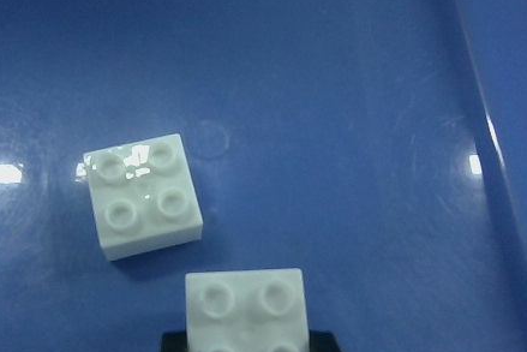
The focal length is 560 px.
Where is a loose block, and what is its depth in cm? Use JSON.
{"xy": [143, 194], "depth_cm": 17.6}
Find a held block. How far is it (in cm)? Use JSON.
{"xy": [249, 334], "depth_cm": 14.7}
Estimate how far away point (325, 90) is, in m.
0.215
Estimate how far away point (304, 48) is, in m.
0.222
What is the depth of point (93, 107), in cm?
20.8
